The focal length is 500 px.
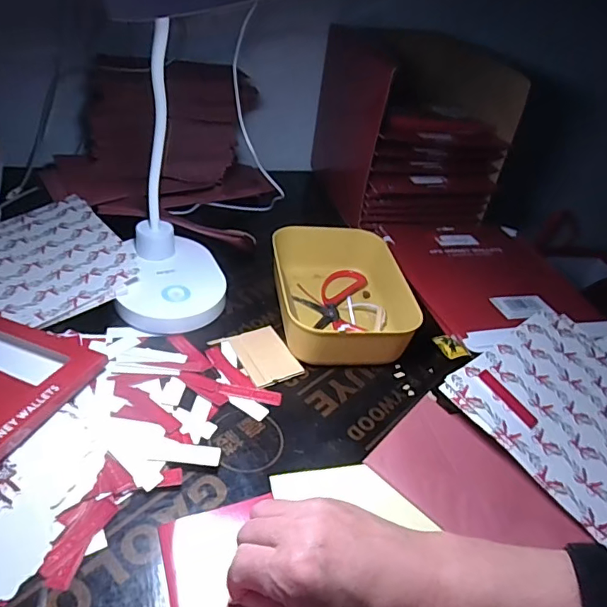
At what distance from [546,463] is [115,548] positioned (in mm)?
333

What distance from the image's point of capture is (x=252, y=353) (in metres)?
0.51

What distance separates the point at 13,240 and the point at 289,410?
0.38 m

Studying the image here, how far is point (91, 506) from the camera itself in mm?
360

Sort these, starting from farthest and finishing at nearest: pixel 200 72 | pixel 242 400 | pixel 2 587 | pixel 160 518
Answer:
pixel 200 72, pixel 242 400, pixel 160 518, pixel 2 587

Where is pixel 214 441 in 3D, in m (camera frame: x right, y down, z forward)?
(-0.075, 0.116, 0.423)

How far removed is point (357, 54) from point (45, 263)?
1.560ft

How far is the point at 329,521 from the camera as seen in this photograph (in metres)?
0.30

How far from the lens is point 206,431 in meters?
0.43

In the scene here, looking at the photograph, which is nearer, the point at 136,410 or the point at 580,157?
the point at 136,410

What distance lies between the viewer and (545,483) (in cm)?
39.6

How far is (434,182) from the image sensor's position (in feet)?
2.35

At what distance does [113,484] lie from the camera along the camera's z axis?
0.37 m

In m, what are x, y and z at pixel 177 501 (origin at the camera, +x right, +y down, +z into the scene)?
(-0.095, 0.148, 0.377)

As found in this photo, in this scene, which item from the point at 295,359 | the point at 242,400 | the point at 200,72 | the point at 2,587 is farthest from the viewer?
the point at 200,72

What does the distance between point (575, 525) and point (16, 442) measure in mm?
421

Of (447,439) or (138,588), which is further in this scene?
(447,439)

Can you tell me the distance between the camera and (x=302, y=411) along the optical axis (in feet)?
1.51

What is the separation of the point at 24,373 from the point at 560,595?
0.41 m

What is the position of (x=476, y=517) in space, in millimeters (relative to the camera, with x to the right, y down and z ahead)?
(137, 170, 398)

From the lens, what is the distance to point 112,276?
1.699ft

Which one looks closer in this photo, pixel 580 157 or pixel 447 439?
pixel 447 439

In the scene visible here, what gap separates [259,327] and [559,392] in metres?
0.30
